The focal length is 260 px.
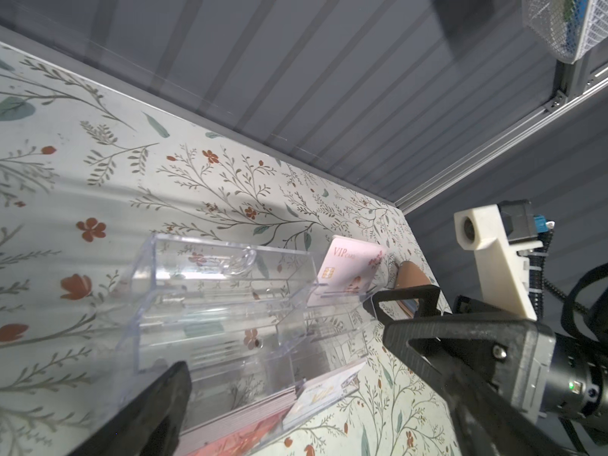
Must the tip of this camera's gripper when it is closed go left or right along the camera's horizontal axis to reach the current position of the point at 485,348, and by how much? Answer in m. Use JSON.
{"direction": "right", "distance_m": 0.107}

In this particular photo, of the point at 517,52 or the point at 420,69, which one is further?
the point at 517,52

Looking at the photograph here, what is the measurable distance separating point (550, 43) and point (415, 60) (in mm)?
159

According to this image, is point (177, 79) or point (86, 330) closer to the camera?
point (86, 330)

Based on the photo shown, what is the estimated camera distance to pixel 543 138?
23.49 inches

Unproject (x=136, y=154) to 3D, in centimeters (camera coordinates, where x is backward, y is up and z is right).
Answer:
(-23.8, 6.2, -15.0)

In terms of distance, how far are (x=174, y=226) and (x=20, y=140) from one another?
10.7 cm

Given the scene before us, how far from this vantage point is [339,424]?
24.9 centimetres

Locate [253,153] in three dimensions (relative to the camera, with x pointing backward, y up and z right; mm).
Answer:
(-367, 99, -71)

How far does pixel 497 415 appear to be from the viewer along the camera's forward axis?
64mm

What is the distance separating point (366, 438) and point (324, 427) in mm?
62

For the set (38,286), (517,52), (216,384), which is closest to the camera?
(38,286)

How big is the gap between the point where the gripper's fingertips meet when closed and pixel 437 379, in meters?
0.102

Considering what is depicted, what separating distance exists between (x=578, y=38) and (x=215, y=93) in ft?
1.350

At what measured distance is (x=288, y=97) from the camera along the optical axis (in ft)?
1.229

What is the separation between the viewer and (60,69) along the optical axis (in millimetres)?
228

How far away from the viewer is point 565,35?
0.886ft

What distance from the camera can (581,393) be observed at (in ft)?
0.551

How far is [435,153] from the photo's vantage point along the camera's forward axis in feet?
2.057

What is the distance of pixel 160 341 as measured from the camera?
18.1 centimetres

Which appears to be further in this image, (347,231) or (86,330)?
(347,231)

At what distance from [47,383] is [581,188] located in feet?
2.854

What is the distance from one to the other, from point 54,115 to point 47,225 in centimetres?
9.2

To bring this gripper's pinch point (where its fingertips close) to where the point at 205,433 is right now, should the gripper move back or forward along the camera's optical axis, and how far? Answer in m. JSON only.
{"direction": "forward", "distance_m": 0.032}

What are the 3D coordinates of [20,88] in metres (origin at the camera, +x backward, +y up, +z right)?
(-0.199, 0.096, -0.209)

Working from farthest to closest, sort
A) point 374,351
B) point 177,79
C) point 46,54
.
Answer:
point 374,351 > point 177,79 > point 46,54

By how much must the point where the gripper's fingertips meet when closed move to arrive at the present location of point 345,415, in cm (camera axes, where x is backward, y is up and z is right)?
(-16.4, -12.7, 4.0)
